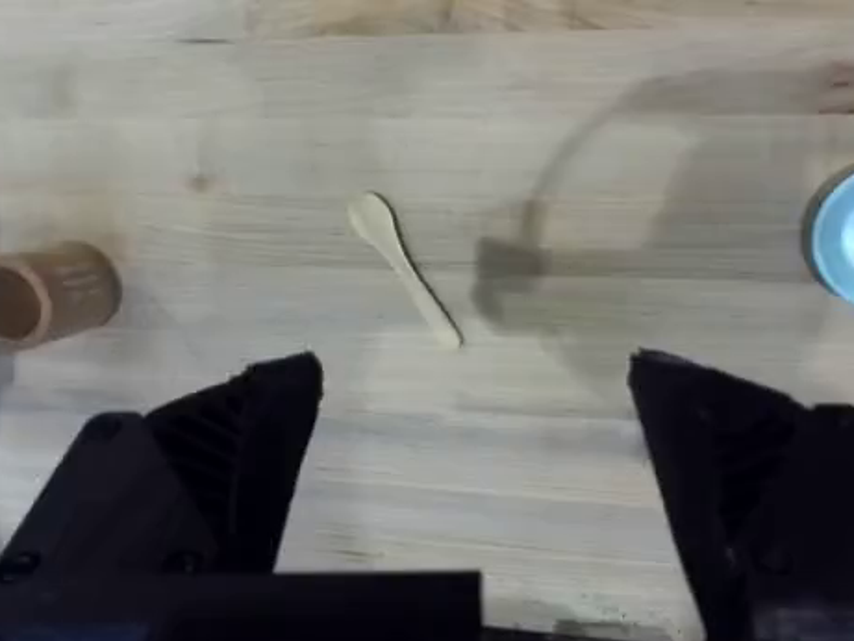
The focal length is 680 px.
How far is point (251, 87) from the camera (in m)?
0.411
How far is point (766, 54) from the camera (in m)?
0.363
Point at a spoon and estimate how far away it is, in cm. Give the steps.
Location: (404, 269)
Endpoints: (356, 198), (462, 339)
Apparent span = √((462 - 356)² + (339 - 198)²) = 176 px
True span ≈ 10.8 cm
Distance from the camera = focal length · true span / apparent span = 680 · 10.8 / 176 = 41.7 cm
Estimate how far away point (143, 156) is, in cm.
43.2
